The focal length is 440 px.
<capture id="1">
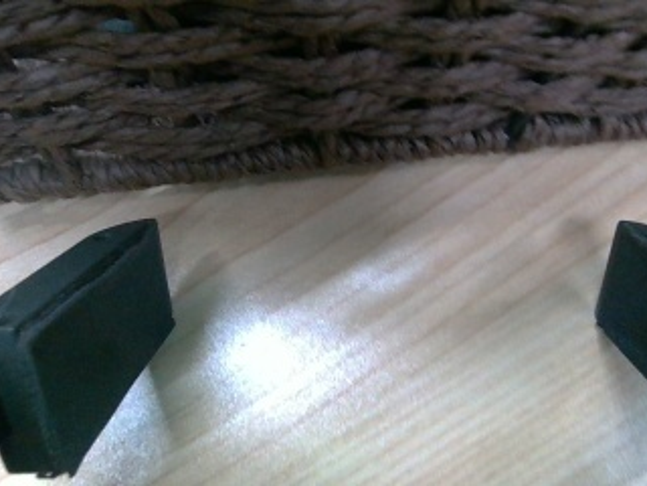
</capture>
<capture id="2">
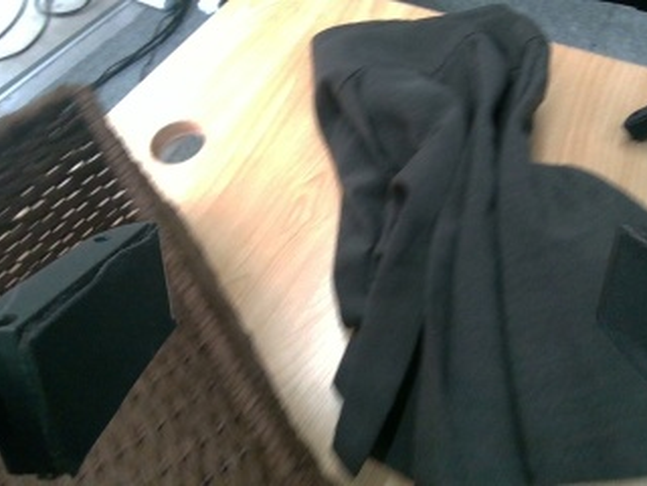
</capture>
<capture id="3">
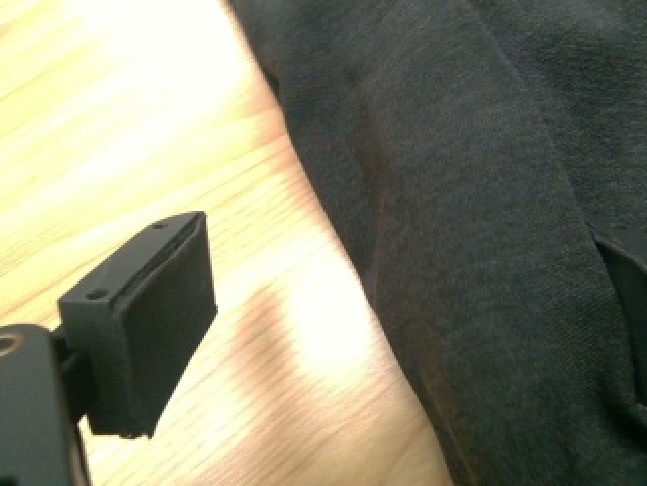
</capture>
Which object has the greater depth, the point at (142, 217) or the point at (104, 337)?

point at (142, 217)

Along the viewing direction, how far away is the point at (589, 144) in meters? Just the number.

0.107

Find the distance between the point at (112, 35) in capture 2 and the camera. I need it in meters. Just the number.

1.614

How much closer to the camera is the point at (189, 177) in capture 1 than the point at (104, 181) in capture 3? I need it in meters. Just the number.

0.042

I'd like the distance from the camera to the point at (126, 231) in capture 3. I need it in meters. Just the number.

0.134

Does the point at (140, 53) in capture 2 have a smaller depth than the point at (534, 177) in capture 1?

no

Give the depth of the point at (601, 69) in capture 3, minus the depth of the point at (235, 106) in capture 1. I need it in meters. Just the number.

0.028

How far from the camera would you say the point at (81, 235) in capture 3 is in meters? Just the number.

0.136

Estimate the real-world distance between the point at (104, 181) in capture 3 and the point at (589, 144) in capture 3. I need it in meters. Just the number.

0.141

